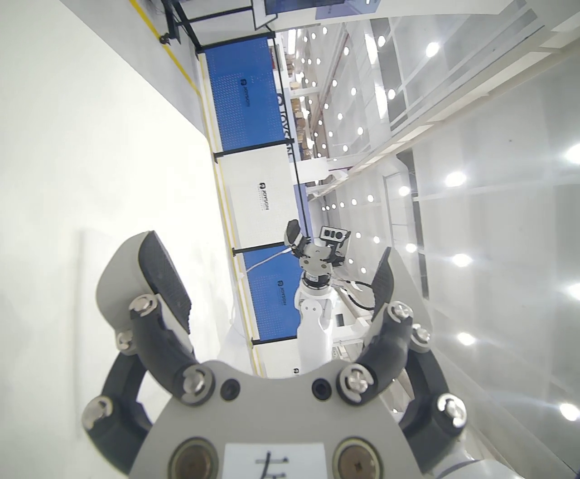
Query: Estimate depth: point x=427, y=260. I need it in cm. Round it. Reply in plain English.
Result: From the viewpoint of this photo, point x=427, y=260 is 625 centimeters away.
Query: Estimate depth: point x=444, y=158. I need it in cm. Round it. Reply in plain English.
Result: From the viewpoint of this photo, point x=444, y=158 is 530 centimeters away.
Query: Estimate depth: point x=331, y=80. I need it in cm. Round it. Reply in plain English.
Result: From the viewpoint of this photo, point x=331, y=80 is 781 centimeters away.
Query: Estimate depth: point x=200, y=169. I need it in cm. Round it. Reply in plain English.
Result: From the viewpoint of this photo, point x=200, y=169 is 57 centimeters away.
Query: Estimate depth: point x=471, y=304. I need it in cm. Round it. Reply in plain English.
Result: From the viewpoint of this photo, point x=471, y=304 is 516 centimeters away.
